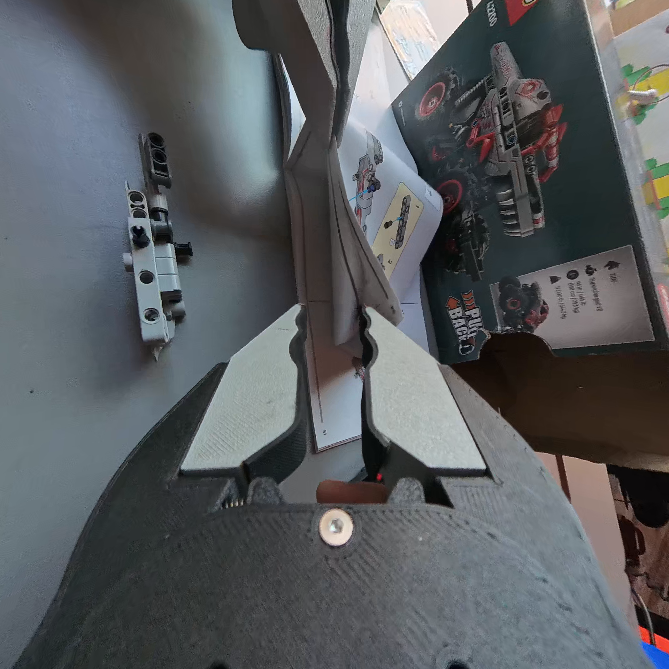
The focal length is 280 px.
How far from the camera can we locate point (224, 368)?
9.2 cm

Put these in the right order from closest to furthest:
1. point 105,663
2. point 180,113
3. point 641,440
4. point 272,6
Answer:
point 105,663 → point 272,6 → point 180,113 → point 641,440

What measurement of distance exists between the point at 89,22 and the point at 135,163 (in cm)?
7.6

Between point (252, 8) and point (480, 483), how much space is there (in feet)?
0.679

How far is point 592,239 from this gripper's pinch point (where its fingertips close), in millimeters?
161

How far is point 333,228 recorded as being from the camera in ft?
0.493

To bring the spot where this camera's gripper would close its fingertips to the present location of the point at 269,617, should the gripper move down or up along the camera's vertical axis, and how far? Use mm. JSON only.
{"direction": "down", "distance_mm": 54}

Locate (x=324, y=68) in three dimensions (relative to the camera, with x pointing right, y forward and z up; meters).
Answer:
(-0.004, 0.123, 0.117)

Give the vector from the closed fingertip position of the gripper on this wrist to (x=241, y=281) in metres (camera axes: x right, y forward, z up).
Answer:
(-0.056, 0.018, 0.019)

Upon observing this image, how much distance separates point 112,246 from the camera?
0.453 feet

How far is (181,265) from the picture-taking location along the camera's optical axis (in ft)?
0.506

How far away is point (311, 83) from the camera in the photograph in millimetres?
128

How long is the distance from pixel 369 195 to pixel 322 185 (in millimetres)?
41

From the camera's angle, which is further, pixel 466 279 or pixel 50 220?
pixel 466 279

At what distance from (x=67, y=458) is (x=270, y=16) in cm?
20.2

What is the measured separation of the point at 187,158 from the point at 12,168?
0.247ft

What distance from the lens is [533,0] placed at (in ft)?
0.583

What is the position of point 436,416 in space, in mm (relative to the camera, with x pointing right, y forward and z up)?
(28, 76, -22)

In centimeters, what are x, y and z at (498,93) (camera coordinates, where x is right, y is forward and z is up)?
(11.6, 20.0, 17.2)

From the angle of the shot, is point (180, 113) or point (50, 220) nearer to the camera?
point (50, 220)

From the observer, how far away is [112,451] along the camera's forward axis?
127 millimetres

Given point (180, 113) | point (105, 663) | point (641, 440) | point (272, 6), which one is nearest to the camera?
point (105, 663)

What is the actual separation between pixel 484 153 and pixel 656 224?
0.124 m

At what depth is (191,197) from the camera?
16.2 centimetres

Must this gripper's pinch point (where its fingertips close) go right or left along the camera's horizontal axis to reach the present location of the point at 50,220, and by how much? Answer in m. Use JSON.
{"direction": "left", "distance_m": 0.128}

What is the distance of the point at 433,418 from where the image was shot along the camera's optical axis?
75mm

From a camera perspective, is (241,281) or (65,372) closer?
(65,372)
